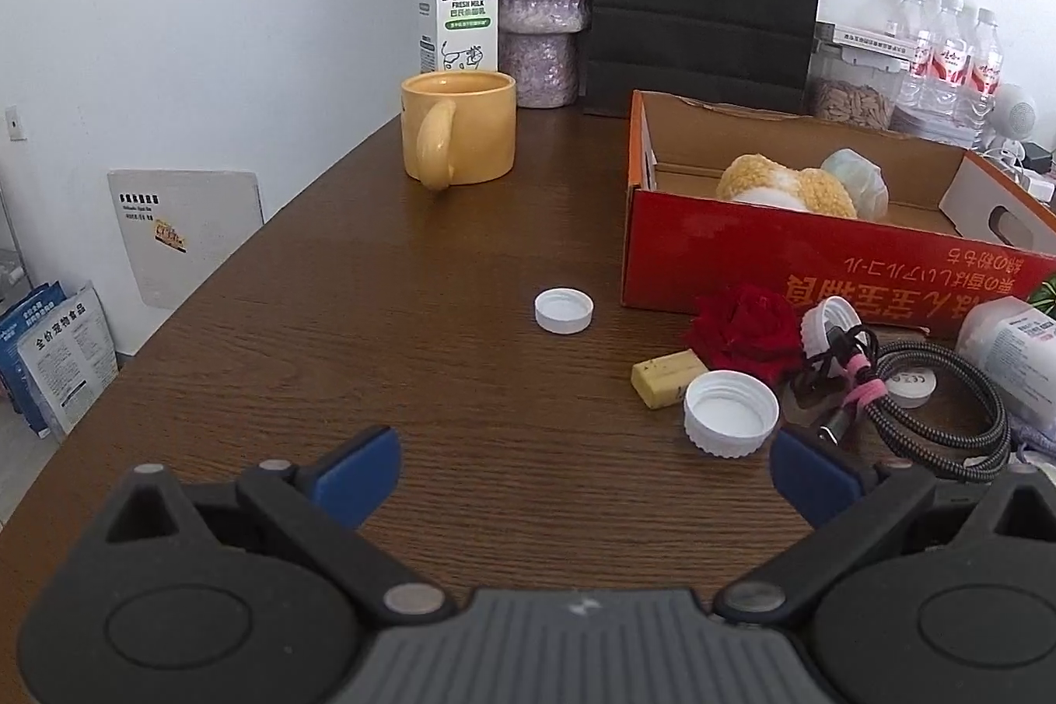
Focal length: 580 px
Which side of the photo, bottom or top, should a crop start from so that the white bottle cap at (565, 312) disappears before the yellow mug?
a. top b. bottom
b
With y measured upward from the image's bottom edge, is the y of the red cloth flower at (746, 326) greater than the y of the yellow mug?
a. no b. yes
a
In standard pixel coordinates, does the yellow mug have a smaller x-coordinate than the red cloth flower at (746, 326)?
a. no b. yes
b
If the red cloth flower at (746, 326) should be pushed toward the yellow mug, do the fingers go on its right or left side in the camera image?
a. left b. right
b
